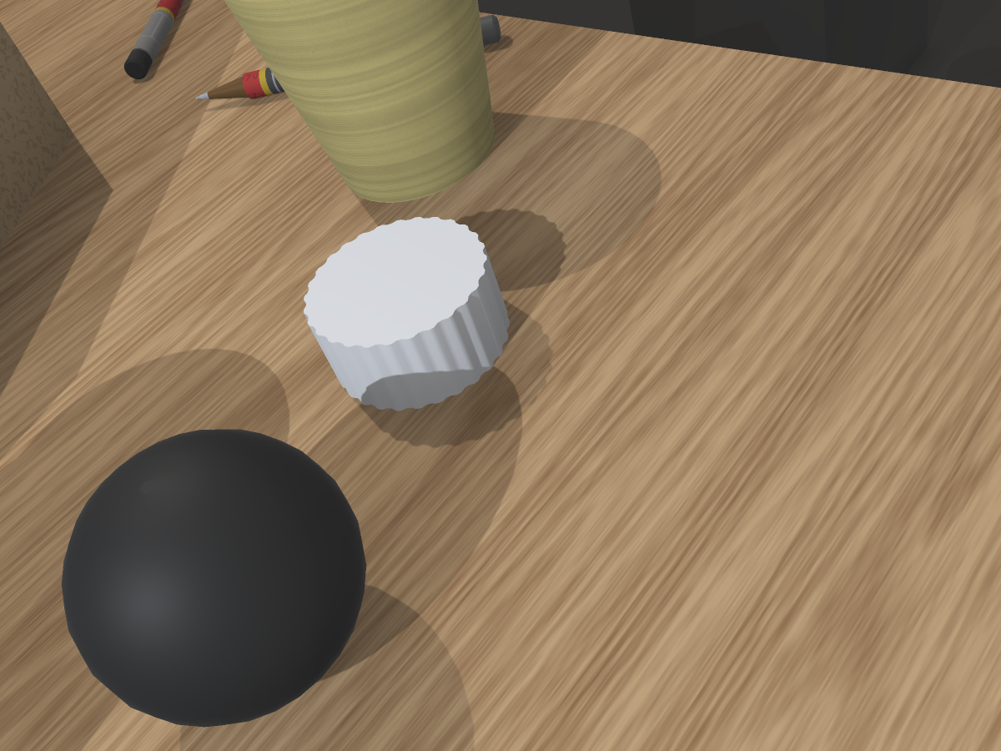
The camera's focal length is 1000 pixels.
Operator: what is distance of the surface at (945,365) to the camera
Measure in centimetres. No need to be exact.
Robot: about 22 centimeters
Operator: For this image, is the ball near (213,577) less than 7 centimeters away from the camera?
Robot: no
Operator: Could you estimate how far the surface at (188,688) is from the camera? Measure in centimetres. No need to be exact.
Robot: about 17 centimeters
Operator: Compute the depth of the cap near (408,313) in camera coordinates. Measure in centimetres. No need to be exact.
Robot: about 24 centimeters
